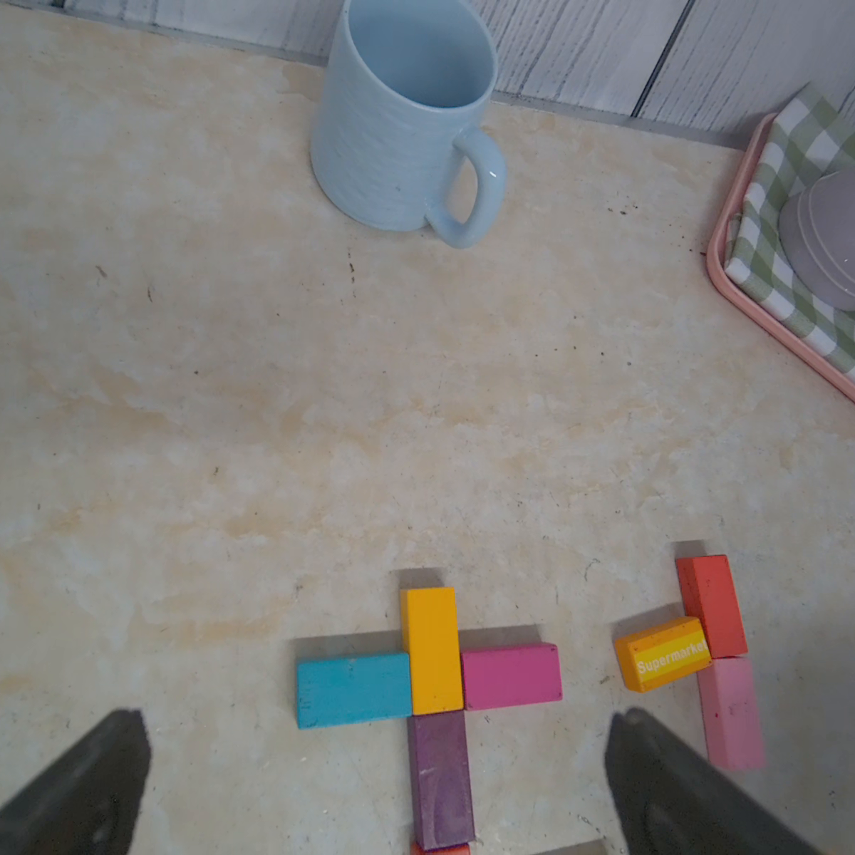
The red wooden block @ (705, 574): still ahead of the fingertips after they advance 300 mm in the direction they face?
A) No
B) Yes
A
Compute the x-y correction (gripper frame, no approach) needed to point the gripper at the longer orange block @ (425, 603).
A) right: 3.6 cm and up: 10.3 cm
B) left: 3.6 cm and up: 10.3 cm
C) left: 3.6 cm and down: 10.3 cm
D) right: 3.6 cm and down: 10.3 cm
D
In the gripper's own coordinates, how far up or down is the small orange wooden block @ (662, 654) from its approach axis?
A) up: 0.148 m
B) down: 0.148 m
B
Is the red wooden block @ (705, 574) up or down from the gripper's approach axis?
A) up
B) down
B
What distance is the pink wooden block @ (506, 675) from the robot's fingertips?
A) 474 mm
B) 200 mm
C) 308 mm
B
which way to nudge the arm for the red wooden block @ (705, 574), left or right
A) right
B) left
A
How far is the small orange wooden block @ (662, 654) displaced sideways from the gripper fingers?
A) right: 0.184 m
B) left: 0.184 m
A
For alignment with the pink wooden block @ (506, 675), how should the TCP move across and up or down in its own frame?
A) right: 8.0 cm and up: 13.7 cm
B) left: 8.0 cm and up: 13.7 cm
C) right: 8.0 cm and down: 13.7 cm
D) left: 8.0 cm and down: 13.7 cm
C
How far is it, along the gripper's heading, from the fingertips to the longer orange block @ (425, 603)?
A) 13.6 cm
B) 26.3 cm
A
